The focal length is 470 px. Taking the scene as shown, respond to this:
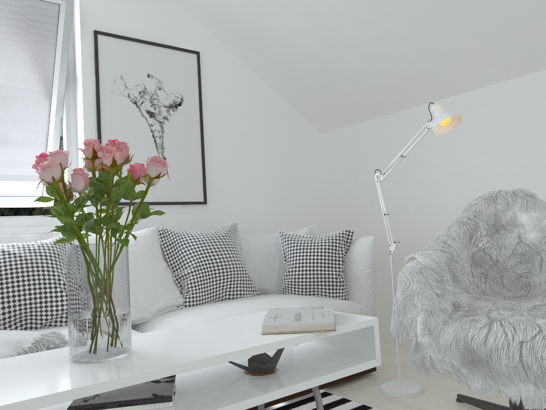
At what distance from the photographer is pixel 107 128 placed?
2.88 meters

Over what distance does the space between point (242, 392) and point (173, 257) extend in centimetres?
138

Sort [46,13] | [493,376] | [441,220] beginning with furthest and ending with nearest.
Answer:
[441,220]
[46,13]
[493,376]

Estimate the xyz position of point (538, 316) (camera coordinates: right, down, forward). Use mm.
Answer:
(933, 393, 1664)

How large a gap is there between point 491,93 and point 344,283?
4.71 ft

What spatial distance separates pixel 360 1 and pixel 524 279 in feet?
5.55

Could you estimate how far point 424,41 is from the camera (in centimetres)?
272

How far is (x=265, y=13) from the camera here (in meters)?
3.01

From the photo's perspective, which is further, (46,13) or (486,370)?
(46,13)

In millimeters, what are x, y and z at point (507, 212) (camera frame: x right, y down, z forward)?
(1090, 36, 2199)

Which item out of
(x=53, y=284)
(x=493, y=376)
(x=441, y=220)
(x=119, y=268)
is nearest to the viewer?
(x=119, y=268)

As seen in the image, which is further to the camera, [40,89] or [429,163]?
[429,163]

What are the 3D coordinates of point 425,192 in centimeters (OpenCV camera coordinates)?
(103, -8, 319)

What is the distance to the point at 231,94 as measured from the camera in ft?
11.4

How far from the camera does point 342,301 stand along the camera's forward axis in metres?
2.61

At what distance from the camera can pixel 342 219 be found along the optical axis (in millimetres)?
3814

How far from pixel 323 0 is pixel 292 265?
1546 millimetres

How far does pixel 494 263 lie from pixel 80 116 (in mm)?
2419

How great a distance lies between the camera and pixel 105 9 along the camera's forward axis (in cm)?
294

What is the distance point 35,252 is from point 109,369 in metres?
1.25

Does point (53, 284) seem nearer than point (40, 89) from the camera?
Yes

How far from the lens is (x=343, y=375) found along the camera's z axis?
59.2 inches

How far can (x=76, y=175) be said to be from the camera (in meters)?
1.17
